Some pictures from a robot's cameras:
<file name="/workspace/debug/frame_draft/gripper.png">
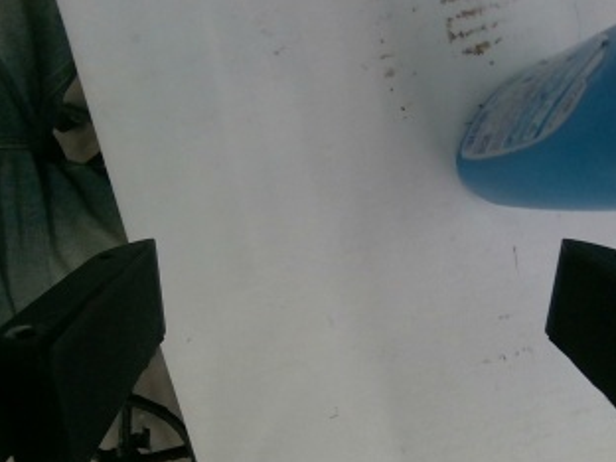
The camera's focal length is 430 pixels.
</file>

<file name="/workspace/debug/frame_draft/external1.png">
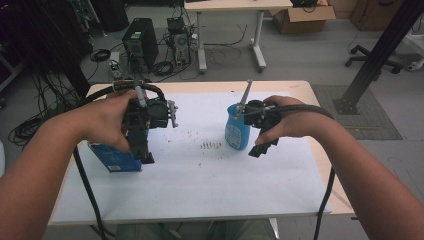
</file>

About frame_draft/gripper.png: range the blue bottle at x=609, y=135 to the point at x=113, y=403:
0.149 meters
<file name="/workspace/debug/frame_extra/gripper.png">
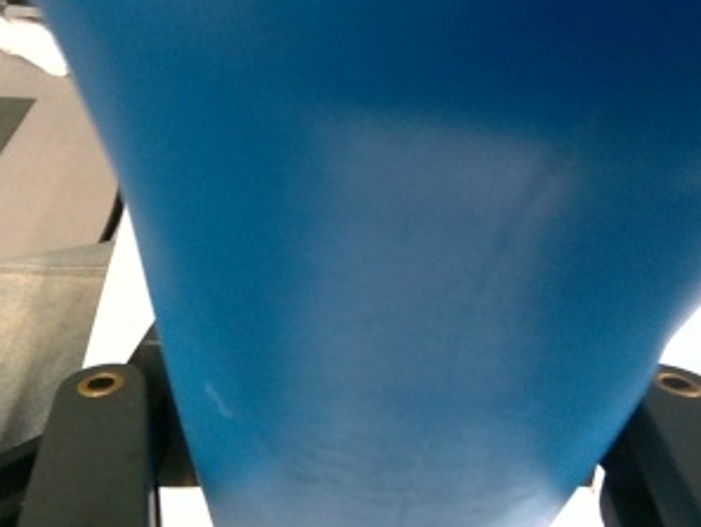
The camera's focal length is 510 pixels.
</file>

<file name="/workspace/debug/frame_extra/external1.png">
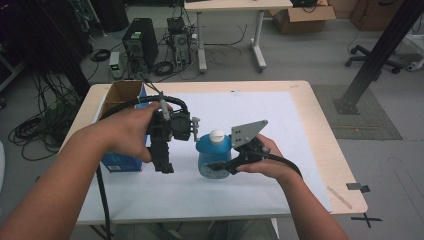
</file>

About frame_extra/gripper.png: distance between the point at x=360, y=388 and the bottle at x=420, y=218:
0.022 meters
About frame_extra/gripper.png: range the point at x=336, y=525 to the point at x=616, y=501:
0.040 meters
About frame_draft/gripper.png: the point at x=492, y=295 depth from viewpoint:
0.275 meters
